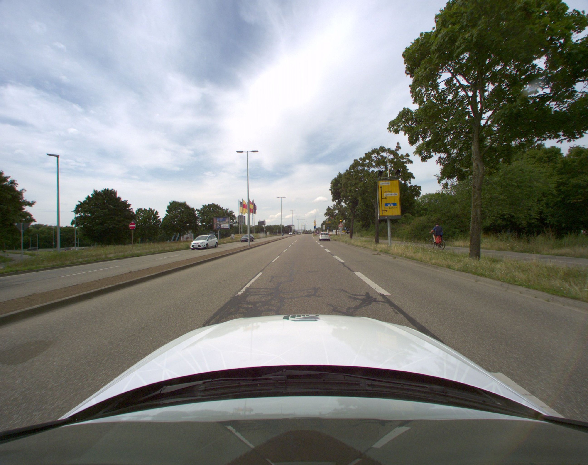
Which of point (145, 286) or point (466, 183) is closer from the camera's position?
point (145, 286)

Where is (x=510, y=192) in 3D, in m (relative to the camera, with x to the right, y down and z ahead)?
(19.13, -3.40, 19.79)

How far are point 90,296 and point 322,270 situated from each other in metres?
7.06

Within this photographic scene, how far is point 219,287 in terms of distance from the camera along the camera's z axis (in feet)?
20.8

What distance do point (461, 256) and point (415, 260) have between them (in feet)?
6.30

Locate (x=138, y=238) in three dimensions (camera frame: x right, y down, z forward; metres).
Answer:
(-53.31, 2.24, 73.33)

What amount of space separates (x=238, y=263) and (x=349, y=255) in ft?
24.2

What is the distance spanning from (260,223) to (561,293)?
76657 millimetres

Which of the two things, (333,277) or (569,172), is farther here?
(569,172)

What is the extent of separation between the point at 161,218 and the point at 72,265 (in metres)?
64.4

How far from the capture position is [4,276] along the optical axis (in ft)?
26.7

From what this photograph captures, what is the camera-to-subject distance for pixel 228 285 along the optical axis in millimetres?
6596

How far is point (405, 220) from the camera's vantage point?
110 ft

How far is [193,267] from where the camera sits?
33.8 ft

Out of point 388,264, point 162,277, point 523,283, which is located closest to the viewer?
point 523,283

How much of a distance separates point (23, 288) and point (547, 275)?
53.6 ft

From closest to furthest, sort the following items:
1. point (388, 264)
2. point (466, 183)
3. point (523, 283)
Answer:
point (523, 283)
point (388, 264)
point (466, 183)

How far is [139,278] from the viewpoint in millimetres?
7087

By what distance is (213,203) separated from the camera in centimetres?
7598

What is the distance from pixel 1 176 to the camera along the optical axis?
24.4 metres

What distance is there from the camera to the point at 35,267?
12.1 metres

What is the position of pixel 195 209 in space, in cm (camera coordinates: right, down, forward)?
(-3514, -723, 7525)

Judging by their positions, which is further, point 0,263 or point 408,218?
point 408,218
